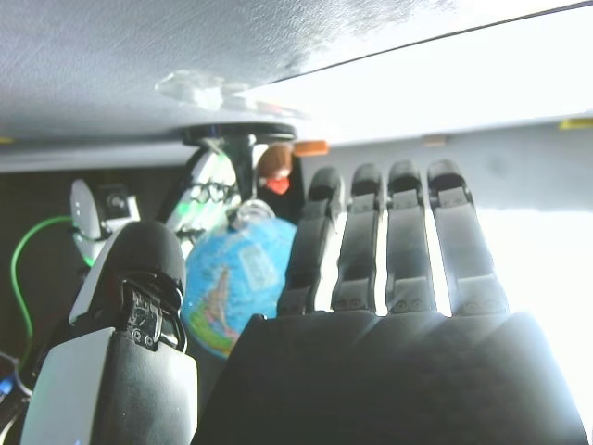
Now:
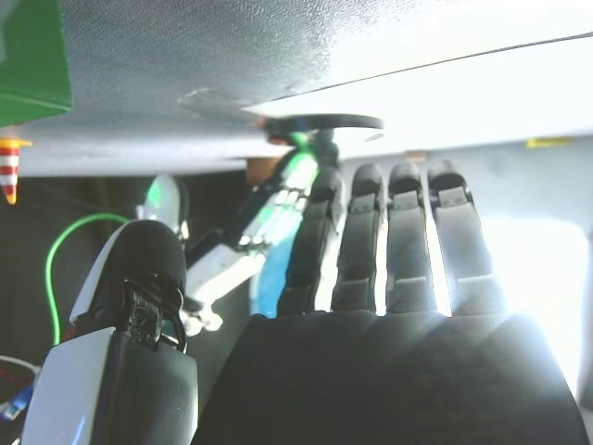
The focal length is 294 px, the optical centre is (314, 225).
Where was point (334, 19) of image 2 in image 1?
out of view
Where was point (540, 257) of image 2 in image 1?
[567, 248]
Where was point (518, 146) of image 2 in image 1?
[548, 128]
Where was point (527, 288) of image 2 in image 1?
[551, 281]
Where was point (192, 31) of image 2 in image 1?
out of view
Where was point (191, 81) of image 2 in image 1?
[161, 60]
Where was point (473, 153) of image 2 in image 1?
[495, 136]
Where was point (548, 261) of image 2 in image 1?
[576, 253]
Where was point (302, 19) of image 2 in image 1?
out of view
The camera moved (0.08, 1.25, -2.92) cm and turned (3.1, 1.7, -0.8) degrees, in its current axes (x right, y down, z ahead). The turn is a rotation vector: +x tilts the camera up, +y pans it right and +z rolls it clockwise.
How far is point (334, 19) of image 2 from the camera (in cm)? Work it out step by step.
Same point in image 1: out of view, so can't triangulate
Estimated depth ~ 8.2 cm
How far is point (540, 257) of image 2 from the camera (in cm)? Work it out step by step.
Same point in image 1: (567, 248)
Lens distortion: too large to triangulate
Estimated depth ~ 48.1 cm
